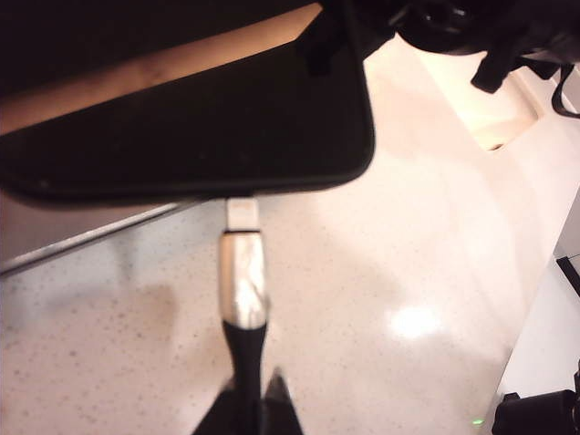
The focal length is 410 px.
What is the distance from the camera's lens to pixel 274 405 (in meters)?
0.08

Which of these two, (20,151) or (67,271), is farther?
(67,271)

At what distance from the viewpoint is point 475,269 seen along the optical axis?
350mm

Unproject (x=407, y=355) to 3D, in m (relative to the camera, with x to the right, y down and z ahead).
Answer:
(0.070, 0.083, 0.248)

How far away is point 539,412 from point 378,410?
0.16 m

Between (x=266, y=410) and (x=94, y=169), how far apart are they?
0.181ft

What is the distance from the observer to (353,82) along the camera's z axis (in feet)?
0.33

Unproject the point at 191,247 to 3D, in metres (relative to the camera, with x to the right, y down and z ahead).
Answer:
(-0.045, 0.014, 0.189)

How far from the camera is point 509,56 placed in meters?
0.15

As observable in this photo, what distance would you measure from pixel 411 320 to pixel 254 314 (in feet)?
0.67

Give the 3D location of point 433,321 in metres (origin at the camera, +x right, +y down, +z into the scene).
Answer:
(0.097, 0.070, 0.279)

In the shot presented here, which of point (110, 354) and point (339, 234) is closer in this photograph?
point (110, 354)

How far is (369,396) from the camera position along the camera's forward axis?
0.707ft

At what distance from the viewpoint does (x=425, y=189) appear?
0.36 meters

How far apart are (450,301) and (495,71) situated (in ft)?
0.64

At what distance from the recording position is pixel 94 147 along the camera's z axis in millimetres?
74

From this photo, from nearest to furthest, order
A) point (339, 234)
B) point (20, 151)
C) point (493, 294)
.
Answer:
point (20, 151) → point (339, 234) → point (493, 294)

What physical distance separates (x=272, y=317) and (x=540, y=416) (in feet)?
0.75

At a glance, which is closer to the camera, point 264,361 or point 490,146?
point 264,361

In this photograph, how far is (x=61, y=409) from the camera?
0.13 metres

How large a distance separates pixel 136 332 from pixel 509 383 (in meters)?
0.35

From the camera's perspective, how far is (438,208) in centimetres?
35.8

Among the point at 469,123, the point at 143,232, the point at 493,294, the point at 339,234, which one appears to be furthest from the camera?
the point at 469,123
